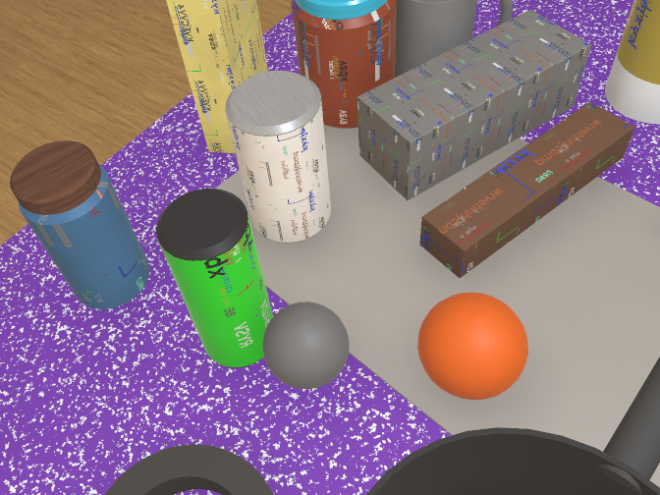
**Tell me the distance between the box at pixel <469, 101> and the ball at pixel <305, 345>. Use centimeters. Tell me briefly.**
It comes to 23.7cm.

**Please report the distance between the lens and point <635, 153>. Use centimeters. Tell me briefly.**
It's about 55.8cm away.

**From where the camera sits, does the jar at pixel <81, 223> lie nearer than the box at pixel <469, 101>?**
yes

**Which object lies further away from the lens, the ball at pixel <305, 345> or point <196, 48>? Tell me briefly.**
Point <196, 48>, I'd say.

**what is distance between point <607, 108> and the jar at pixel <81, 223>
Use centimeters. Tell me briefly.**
They're about 45.5cm apart.

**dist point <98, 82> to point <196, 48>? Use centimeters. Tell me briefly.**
It comes to 134.3cm.

